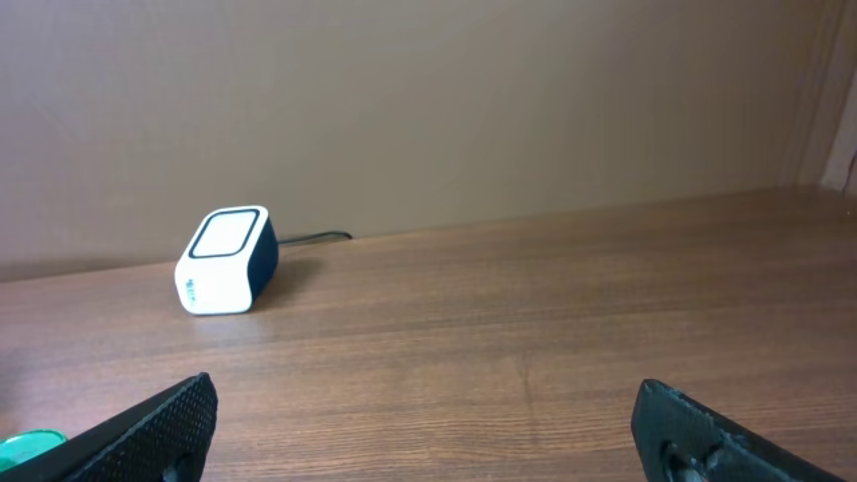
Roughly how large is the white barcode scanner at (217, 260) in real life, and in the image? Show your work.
Physical size ≈ 11.0 cm
Endpoints: (180, 260), (277, 260)
Size in the image = 277 - 180 = 97 px
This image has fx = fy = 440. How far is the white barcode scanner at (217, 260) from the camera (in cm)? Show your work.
Distance from the camera = focal length × physical size / size in the image = 440 × 11.0 / 97 = 49.9 cm
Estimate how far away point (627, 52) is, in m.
0.536
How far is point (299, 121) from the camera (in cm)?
57.7
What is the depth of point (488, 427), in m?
0.308
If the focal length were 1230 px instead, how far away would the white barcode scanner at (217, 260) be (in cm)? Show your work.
Distance from the camera = focal length × physical size / size in the image = 1230 × 11.0 / 97 = 139.5 cm
